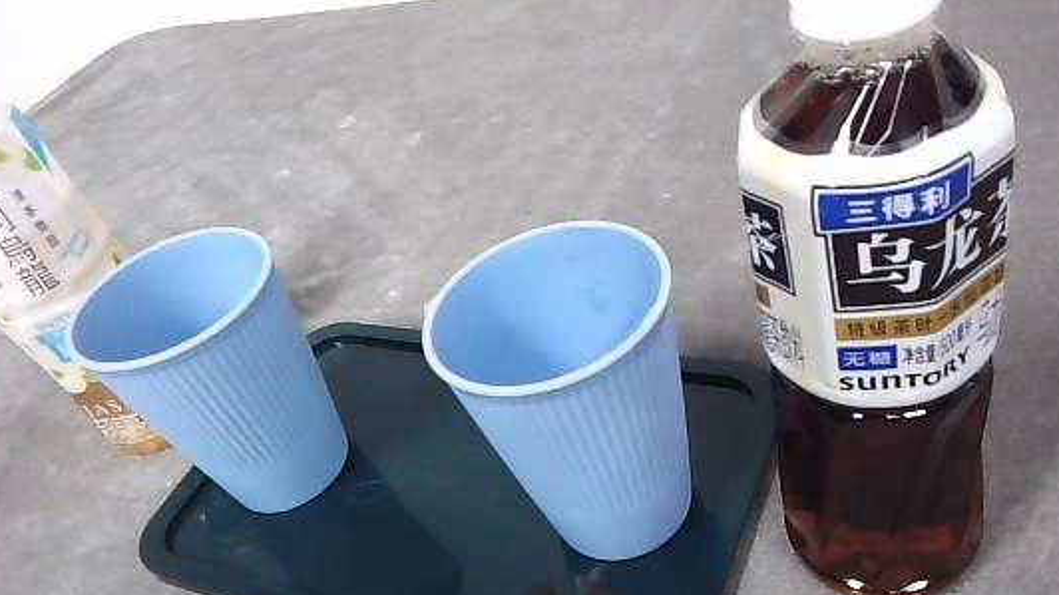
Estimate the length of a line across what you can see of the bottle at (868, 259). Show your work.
True size ≈ 5.9 cm
Edges: (751, 259), (1004, 259)
Size in pixels = 1004 - 751 = 253 px
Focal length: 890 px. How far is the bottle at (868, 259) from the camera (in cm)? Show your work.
Depth = focal length × true size / size in pixels = 890 × 5.9 / 253 = 20.8 cm
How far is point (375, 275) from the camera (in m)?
0.51
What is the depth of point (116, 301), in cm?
35.3
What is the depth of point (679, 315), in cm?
42.5
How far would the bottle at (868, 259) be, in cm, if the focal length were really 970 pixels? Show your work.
Depth = focal length × true size / size in pixels = 970 × 5.9 / 253 = 22.6 cm
